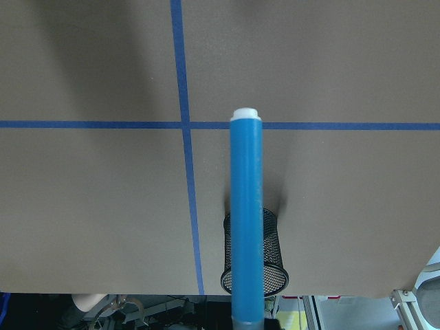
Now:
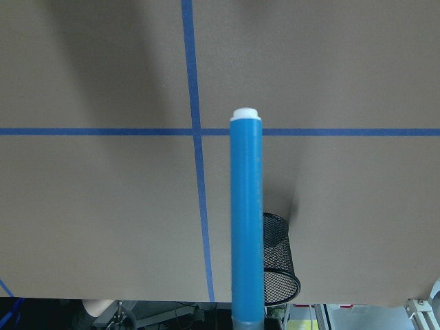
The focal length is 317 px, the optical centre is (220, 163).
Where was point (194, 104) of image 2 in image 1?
[183, 97]
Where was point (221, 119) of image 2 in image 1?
[210, 112]
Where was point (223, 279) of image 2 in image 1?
[212, 272]
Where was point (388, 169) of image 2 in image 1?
[375, 163]
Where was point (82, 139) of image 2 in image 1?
[68, 132]
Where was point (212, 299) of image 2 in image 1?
[202, 292]
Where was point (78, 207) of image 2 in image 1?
[66, 202]
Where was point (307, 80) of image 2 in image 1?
[296, 73]
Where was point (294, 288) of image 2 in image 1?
[283, 280]
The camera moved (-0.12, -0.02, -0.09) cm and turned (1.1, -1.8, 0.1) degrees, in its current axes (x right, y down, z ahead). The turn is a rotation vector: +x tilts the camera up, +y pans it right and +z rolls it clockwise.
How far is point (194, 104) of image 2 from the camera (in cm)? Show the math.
Same point in image 1: (183, 97)
Lens distortion: small
With the camera's turn undone = (183, 97) rotated by (-1.1, 1.8, -0.1) degrees = (193, 104)
Shift in x = 193 - 194 = -1 px, too small to triangulate
Depth by eye: about 35.5 cm
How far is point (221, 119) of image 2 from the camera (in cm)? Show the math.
Same point in image 1: (210, 112)
Lens distortion: small
With the camera's turn undone = (210, 112) rotated by (-1.1, 1.8, -0.1) degrees = (220, 118)
Shift in x = 220 - 221 = -1 px, too small to triangulate
Depth by eye: about 36.6 cm
